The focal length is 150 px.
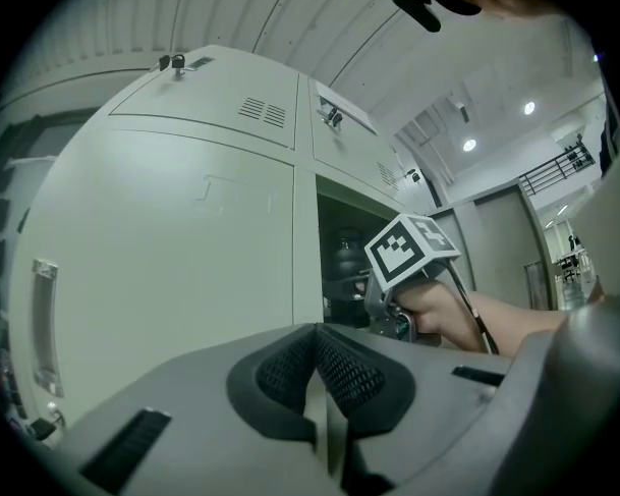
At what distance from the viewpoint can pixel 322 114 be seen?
269 mm

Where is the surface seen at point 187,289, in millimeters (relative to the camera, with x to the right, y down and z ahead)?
(-86, 29, 91)

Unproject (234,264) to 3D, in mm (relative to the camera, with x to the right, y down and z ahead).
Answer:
(-58, 13, 113)

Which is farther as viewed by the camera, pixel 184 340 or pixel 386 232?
pixel 386 232

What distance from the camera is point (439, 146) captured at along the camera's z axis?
2973mm

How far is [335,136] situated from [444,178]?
6150 mm

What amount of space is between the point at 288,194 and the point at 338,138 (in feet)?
0.67

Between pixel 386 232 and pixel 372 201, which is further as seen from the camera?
pixel 372 201

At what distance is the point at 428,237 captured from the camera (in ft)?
0.44

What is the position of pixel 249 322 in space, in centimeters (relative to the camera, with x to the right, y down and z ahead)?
(-4.5, 5.6, 10.5)

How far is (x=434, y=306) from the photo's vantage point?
0.15m

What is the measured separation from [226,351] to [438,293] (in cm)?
21.6

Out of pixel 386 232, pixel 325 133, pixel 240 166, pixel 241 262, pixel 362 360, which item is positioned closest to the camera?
pixel 362 360

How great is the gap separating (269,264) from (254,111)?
0.22 metres

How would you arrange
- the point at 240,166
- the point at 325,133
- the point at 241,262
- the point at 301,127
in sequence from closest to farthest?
the point at 241,262 → the point at 240,166 → the point at 301,127 → the point at 325,133

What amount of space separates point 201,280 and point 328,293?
0.19 m

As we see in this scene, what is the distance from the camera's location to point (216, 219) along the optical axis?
0.12m

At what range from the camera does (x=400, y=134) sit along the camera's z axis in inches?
121.92

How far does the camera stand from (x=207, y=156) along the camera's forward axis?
4.87 inches

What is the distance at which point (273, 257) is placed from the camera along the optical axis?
0.13m

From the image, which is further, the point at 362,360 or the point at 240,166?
the point at 240,166

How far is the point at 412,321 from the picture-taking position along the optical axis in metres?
0.15

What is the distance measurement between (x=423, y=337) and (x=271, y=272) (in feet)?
0.69
